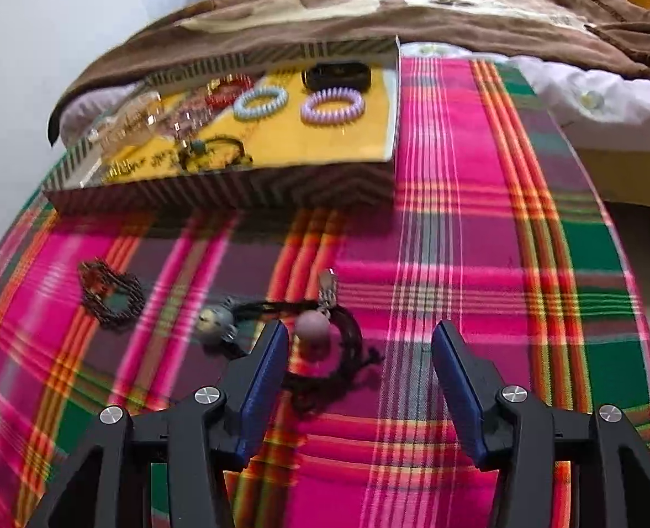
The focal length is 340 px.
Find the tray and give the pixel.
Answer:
(228, 199)

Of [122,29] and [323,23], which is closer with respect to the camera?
[323,23]

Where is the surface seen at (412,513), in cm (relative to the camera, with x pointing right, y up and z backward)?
(3.0, -9.5, -10.0)

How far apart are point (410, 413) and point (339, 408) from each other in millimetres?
29

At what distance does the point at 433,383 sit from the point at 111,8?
2.004m

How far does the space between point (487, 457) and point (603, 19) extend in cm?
138.3

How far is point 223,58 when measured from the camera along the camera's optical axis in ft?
1.123

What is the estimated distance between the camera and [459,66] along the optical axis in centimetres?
30.5

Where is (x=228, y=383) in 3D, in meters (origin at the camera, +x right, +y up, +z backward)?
(-0.027, -0.033, -0.087)

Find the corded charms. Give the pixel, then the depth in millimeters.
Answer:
(316, 343), 144 millimeters

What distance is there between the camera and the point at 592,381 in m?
0.111

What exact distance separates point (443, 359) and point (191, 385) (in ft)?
0.379

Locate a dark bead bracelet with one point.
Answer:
[112, 293]

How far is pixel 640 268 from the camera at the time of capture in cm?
61.3

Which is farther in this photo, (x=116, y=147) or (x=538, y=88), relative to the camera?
(x=538, y=88)

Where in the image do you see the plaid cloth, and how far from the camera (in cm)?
(471,232), 17.3 cm

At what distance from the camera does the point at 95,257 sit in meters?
0.216

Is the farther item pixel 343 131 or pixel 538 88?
pixel 538 88

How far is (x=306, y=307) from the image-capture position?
0.530 ft

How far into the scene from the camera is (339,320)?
0.150 metres

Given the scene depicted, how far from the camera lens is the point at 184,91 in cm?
37.1
